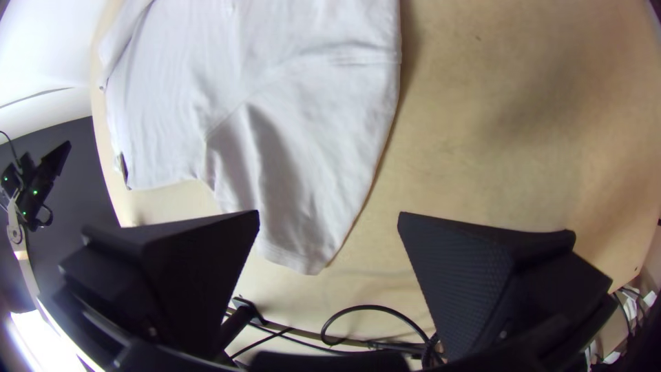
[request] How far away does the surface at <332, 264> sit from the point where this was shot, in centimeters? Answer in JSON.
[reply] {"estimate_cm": 20}
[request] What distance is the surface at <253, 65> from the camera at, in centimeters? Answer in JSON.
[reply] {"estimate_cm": 18}
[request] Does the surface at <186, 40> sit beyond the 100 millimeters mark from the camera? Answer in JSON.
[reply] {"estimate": true}
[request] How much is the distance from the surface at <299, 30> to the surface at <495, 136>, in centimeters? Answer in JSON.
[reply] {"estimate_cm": 16}
